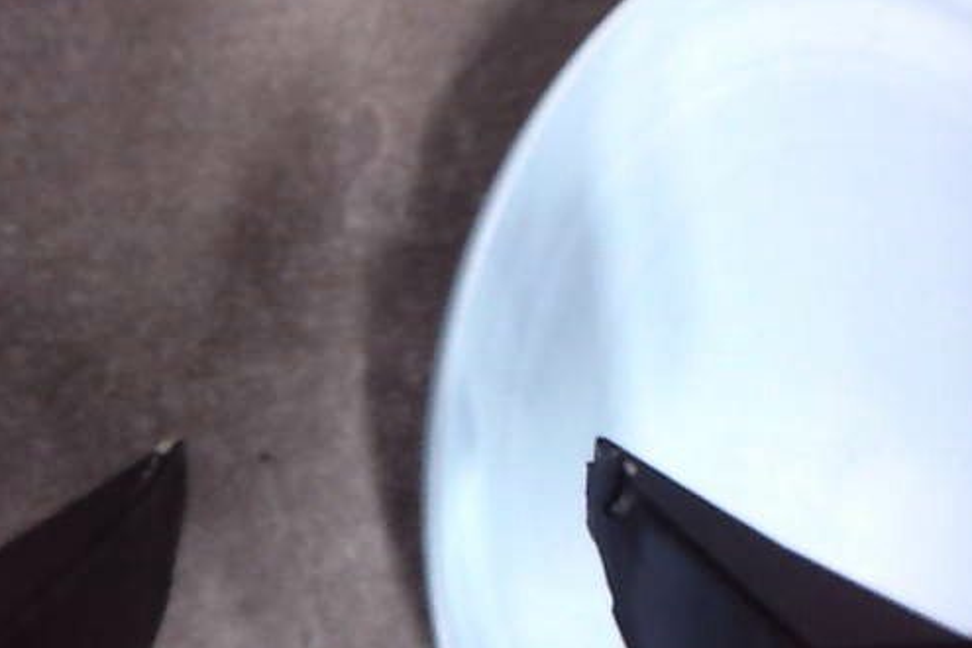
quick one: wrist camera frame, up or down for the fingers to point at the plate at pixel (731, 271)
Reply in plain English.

It's up.

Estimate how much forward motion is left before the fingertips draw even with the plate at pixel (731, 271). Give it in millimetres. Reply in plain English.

Looks like 40 millimeters.

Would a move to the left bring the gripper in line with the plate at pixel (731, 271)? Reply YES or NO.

NO

